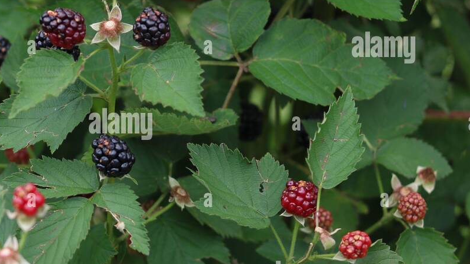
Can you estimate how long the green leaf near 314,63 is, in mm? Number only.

68

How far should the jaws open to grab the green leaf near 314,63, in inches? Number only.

1.5

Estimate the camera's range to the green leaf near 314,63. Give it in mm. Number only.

541

